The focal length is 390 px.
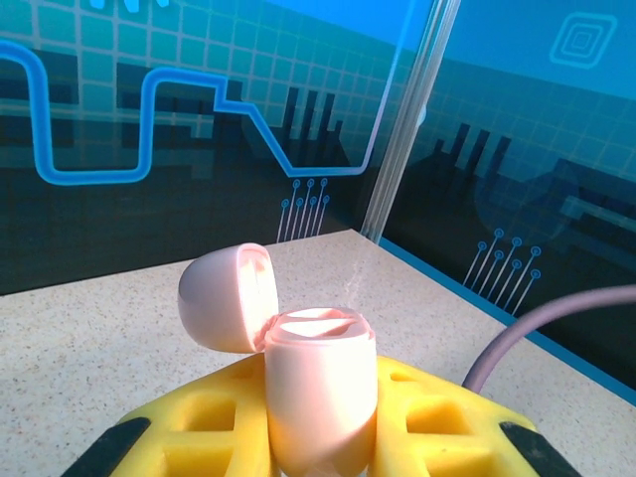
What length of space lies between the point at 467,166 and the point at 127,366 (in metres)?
0.684

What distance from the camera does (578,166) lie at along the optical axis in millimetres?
640

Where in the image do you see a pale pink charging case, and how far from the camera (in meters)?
(318, 383), 0.061 meters

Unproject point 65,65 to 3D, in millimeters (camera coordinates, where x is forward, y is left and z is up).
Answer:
(418, 276, 189)

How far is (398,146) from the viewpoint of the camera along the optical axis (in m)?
0.859

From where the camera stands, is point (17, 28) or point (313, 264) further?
point (313, 264)

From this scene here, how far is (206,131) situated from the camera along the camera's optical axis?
22.25 inches

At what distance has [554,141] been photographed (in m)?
0.661

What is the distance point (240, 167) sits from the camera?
0.633 meters

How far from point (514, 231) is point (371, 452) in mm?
756

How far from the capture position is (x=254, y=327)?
0.068 m

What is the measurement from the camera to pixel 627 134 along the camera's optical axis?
1.933ft

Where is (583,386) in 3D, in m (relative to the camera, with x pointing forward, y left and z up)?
(0.587, -0.408, -0.227)

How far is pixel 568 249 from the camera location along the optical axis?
66.6 centimetres

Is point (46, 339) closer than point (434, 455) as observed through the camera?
No

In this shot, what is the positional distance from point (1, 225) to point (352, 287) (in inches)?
19.82

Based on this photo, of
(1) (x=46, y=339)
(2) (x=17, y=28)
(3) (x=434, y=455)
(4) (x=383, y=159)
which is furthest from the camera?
(4) (x=383, y=159)

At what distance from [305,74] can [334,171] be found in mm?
214
